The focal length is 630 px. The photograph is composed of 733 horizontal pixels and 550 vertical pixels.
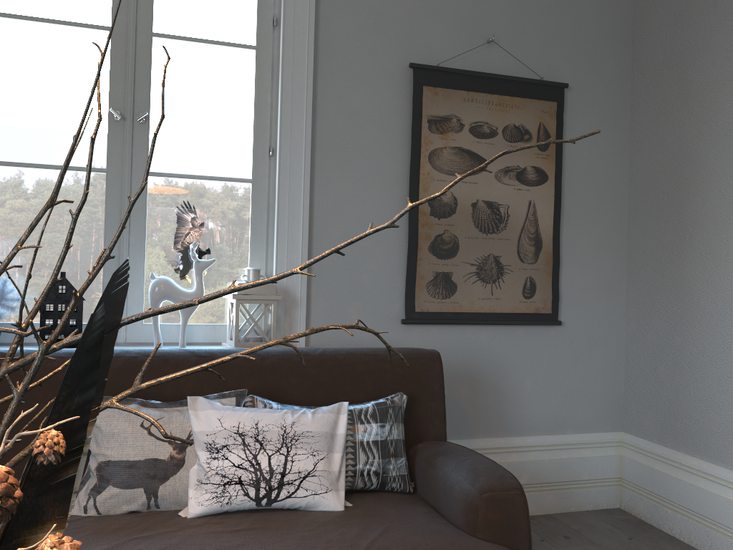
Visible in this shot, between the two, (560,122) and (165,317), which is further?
(560,122)

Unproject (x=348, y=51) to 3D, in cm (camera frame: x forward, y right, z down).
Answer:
(272, -8, -94)

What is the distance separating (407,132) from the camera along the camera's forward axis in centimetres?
280

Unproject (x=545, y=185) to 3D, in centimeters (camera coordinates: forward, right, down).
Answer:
(294, 83, -39)

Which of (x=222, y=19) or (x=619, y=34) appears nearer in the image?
(x=222, y=19)

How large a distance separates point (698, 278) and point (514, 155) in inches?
37.1

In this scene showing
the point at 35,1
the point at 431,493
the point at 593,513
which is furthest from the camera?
the point at 593,513

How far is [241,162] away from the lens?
8.65 feet

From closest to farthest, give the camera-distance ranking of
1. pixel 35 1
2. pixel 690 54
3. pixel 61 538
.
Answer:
pixel 61 538, pixel 35 1, pixel 690 54

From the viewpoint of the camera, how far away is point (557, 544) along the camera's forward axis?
2598 millimetres

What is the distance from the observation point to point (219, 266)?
2.61 metres

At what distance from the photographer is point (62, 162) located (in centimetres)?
244

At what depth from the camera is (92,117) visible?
247 centimetres

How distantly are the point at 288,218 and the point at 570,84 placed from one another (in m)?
1.51

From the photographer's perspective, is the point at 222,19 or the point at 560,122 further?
the point at 560,122

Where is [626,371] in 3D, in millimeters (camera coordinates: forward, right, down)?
(3095, 1269, 490)

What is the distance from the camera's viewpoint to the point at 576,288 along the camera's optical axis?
3.04 metres

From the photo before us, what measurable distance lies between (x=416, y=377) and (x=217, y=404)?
0.71 meters

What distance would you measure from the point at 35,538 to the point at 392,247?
92.7 inches

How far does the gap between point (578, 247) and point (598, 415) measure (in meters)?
0.82

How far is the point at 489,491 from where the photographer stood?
1651 mm

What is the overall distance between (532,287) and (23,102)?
2.24 meters

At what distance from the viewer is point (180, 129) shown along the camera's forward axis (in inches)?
101
